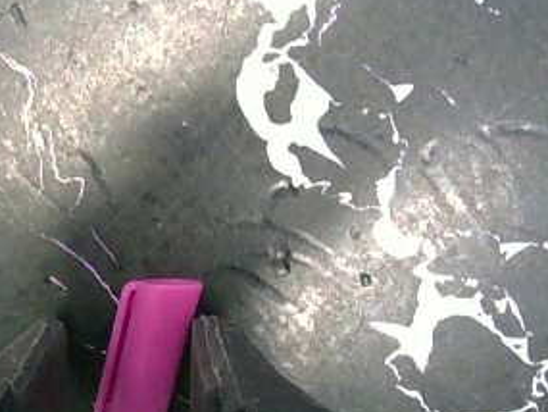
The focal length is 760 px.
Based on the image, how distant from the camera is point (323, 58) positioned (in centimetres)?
14.9

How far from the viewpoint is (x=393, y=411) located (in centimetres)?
15.8

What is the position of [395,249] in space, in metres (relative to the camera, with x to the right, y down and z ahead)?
(0.024, 0.009, 0.155)

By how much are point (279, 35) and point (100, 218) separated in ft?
0.161

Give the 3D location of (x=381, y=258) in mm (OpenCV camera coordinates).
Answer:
(21, 11, 155)

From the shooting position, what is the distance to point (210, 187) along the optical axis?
0.148m

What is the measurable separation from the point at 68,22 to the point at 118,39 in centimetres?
1.0

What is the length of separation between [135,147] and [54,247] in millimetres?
25

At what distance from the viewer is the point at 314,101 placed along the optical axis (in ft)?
0.491

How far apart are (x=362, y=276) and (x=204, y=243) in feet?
0.106

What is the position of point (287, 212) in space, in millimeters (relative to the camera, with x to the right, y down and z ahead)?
(2, 1, 151)

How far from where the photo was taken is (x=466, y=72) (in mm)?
153

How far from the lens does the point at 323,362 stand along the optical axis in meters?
0.155

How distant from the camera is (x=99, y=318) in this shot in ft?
0.486

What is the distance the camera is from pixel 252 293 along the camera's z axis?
0.498ft

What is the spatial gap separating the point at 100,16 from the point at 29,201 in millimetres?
38

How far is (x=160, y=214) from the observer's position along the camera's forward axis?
0.484 feet

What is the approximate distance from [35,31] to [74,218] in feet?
0.119
